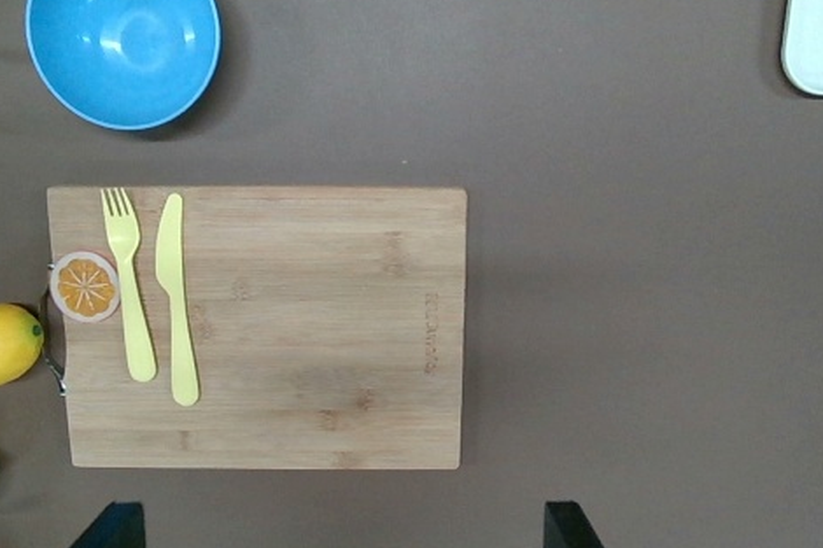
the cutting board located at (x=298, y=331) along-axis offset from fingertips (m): 0.385
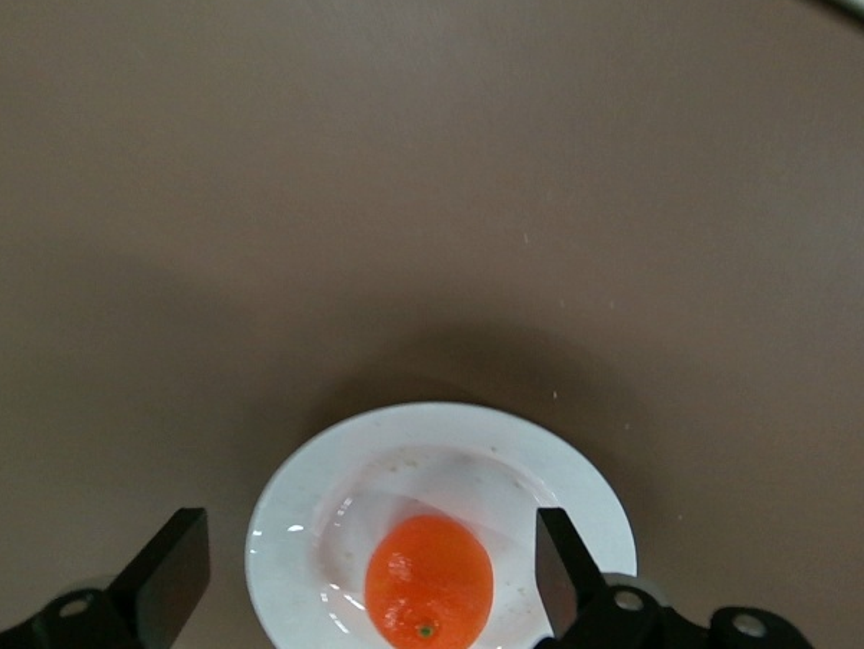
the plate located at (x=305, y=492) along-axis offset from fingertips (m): 0.153
